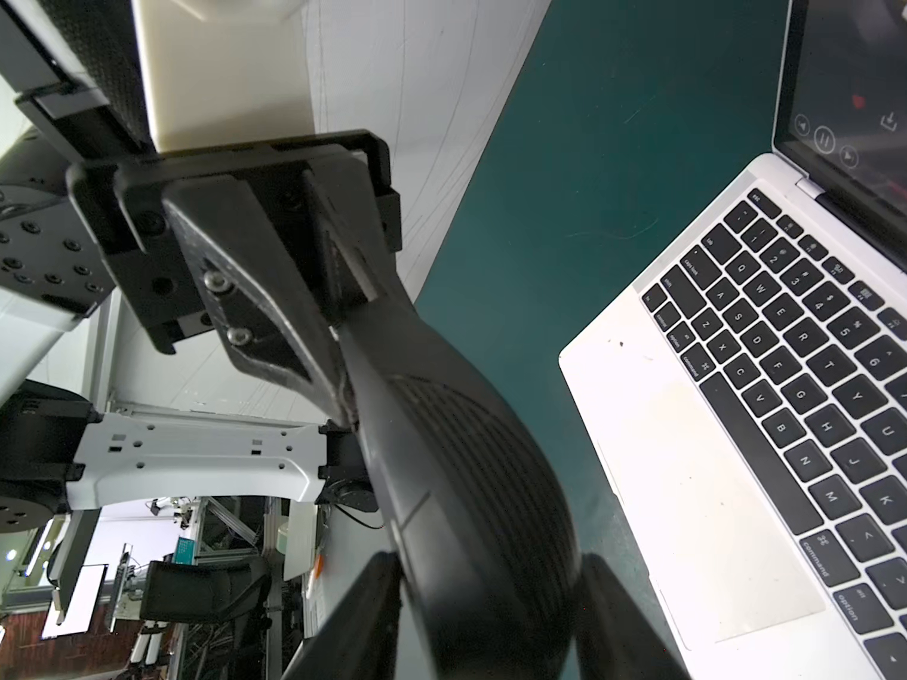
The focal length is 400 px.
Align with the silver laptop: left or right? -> Right, that's it.
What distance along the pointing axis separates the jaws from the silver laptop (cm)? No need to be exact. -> 14 centimetres ahead.
